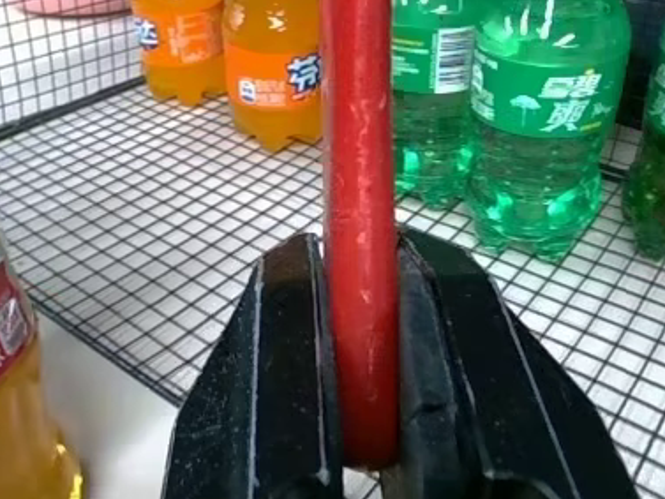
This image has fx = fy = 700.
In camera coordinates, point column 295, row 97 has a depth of 0.39 metres.
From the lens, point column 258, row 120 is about 0.40 metres away.
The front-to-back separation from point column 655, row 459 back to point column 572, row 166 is 0.06 metres.
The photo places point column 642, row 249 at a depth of 0.34 metres.
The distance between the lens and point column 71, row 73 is 0.50 metres.
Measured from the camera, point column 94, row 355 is 0.28 metres away.
